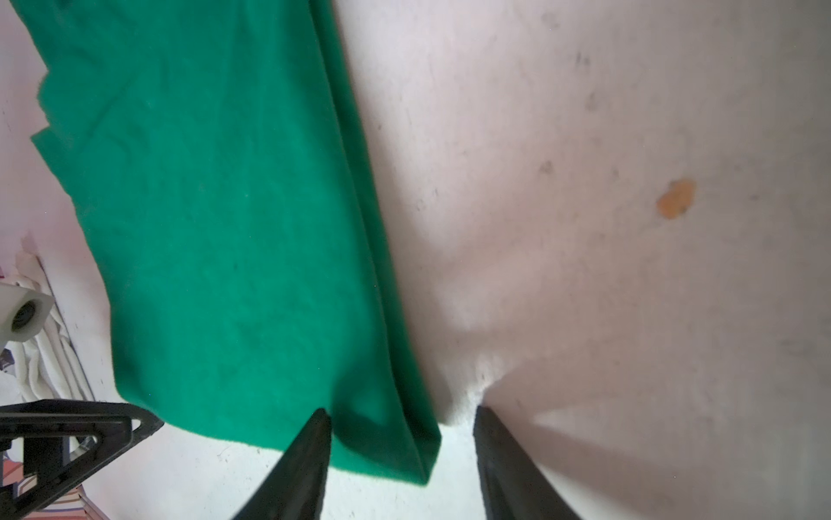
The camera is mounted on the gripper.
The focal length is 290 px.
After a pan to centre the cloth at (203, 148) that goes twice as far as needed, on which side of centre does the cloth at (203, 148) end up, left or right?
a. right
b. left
a.
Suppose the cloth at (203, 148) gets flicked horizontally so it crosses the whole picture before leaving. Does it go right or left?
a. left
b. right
b.
